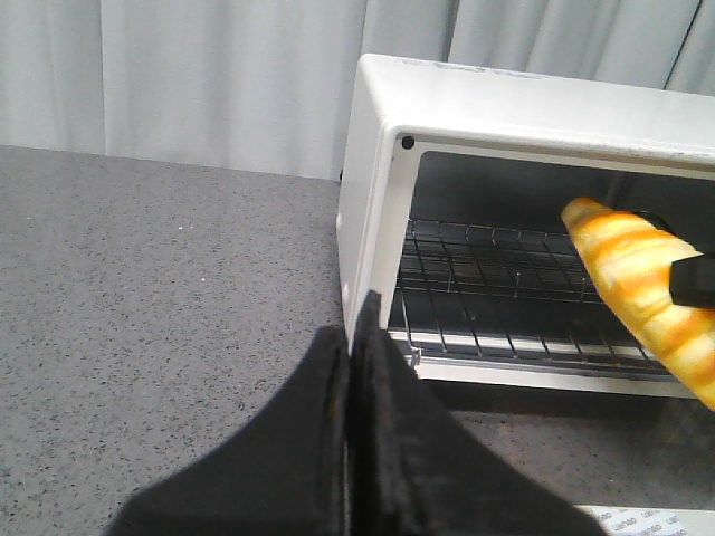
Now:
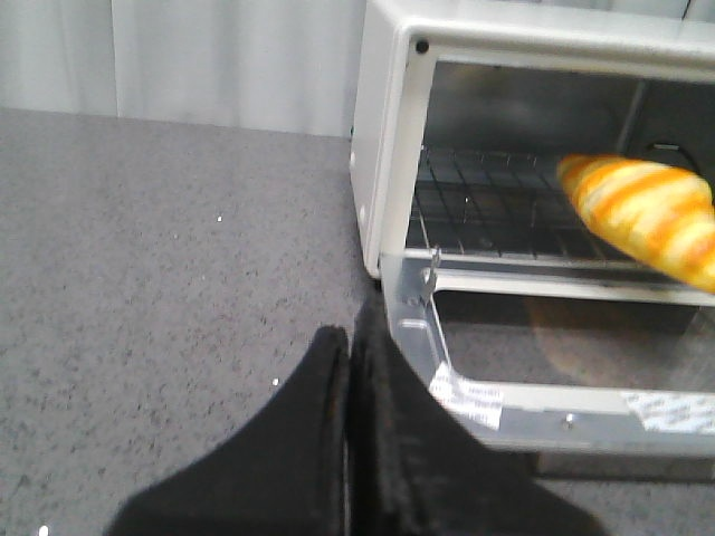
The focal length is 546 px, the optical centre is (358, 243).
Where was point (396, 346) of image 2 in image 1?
on the gripper
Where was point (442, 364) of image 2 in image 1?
hidden
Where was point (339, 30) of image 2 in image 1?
[331, 78]
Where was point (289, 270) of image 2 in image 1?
[269, 339]
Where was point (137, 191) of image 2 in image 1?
[120, 242]
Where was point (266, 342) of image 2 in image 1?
hidden
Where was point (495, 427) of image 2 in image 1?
out of view
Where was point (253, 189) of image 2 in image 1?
[237, 241]
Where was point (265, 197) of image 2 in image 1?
[249, 250]
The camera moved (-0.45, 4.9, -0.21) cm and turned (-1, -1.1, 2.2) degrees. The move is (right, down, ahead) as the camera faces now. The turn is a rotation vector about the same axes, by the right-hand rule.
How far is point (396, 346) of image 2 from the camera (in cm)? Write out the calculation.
Same point in image 1: it moves with the camera, so can't triangulate
Estimated depth ~ 10.9 cm
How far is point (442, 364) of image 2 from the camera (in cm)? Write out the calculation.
Same point in image 1: hidden, so can't triangulate
Estimated depth ~ 30.0 cm
